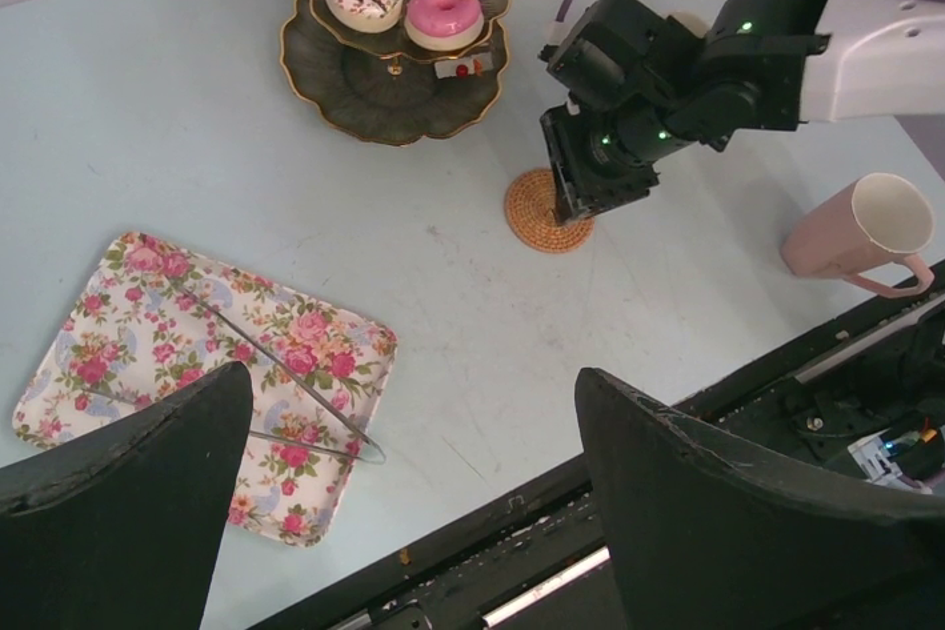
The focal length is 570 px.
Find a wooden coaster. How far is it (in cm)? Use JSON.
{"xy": [528, 204], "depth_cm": 61.3}
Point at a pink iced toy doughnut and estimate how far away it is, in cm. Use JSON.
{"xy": [435, 24], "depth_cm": 49.1}
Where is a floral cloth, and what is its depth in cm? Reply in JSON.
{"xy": [140, 342], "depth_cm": 53.8}
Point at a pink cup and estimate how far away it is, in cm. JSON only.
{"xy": [867, 231], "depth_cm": 54.2}
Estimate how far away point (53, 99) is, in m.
0.60
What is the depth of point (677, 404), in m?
0.57
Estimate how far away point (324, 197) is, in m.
0.60
